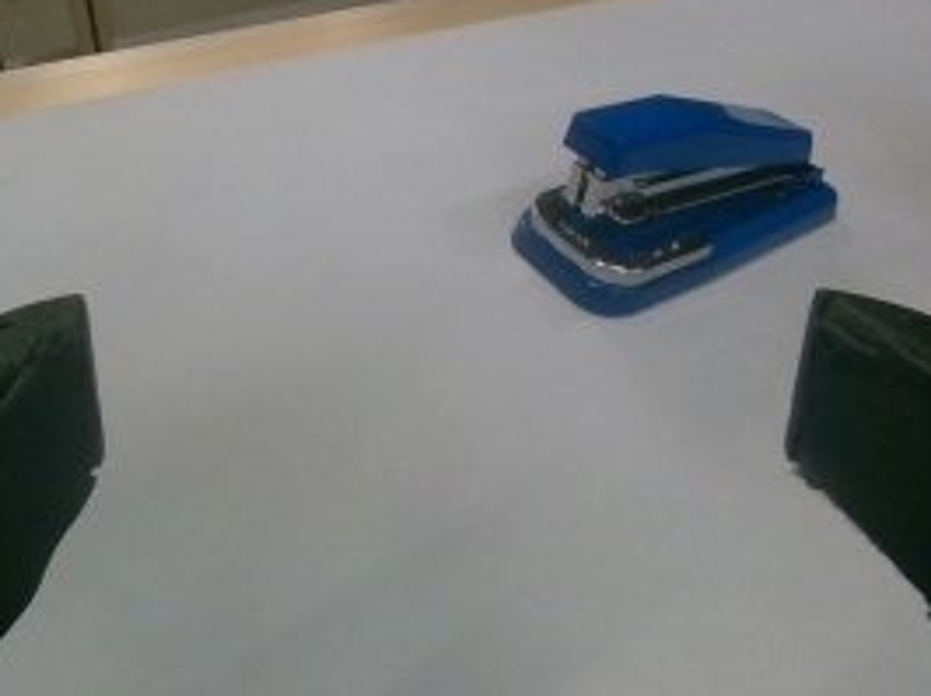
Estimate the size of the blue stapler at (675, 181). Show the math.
Physical span ≈ 11.6 cm
Endpoints: (522, 251), (799, 126)
Apparent span = √((799 - 522)² + (251 - 126)²) = 304 px
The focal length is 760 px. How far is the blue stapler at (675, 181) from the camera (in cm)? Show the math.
Distance from the camera = focal length × physical span / apparent span = 760 × 11.6 / 304 = 29.0 cm
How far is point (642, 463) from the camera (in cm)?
21.0
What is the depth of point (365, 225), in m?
0.291
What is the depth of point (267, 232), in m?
0.285
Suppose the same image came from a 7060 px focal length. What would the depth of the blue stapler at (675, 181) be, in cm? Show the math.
Distance from the camera = focal length × physical span / apparent span = 7060 × 11.6 / 304 = 269.4 cm
